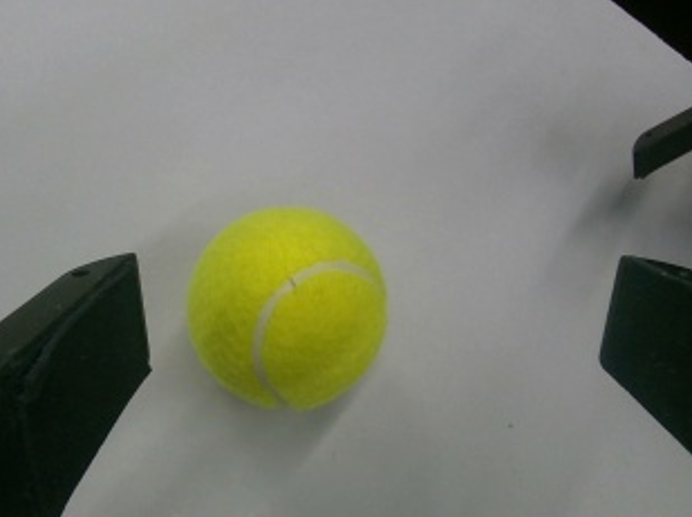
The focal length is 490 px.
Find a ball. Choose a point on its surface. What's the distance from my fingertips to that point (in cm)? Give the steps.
Where the fingertips would meet: at (366, 275), depth: about 11.2 cm
Ball: at (290, 307), depth: about 13.3 cm
Ahead = object depth - fingertip depth = 13.3 - 11.2 = 2.1 cm
Right of the fingertips: about -1.9 cm
Down from the fingertips: about 0.9 cm
Total distance = sqrt(ahead^2 + right^2 + down^2) = sqrt(2.1^2 + (-1.9)^2 + 0.9^2) = 3.0 cm
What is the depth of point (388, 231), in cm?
23.2
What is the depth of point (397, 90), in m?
0.27
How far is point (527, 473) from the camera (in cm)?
20.3
